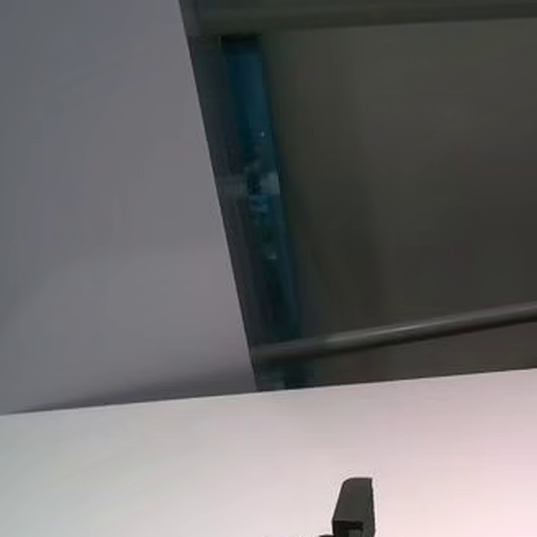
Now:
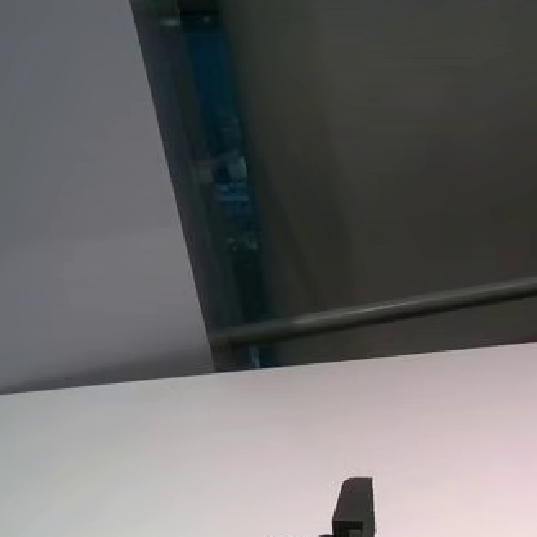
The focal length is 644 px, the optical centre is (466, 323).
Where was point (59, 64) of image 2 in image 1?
[121, 101]
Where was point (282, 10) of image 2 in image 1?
[318, 39]
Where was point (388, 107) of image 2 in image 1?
[419, 131]
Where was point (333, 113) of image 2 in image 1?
[365, 138]
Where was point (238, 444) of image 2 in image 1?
[283, 462]
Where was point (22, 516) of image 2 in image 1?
[85, 528]
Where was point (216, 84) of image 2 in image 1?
[254, 109]
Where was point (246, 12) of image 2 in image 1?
[284, 41]
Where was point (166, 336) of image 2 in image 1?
[211, 356]
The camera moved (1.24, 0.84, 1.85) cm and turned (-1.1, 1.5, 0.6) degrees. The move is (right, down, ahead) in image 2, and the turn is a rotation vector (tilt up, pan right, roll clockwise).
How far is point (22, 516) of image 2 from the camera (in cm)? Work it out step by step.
Same point in image 1: (85, 528)
Lens distortion: too large to triangulate
Estimated depth ~ 33.4 cm
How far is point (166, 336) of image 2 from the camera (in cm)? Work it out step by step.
Same point in image 1: (211, 356)
Lens distortion: small
With the camera's turn undone = (211, 356) rotated by (1.1, -1.5, -0.6) degrees = (192, 347)
Parallax in x = 192 - 166 = 26 px
Pixels from centre = 192 - 466 = -274 px
Depth = (focal length * move right - pixels from centre * move ahead) / parallax = (644 * 1.24 - (-274) * 1.85) / 26 = (798.56 - (-506.9)) / 26 = 1305.46 / 26 = 50.2 cm
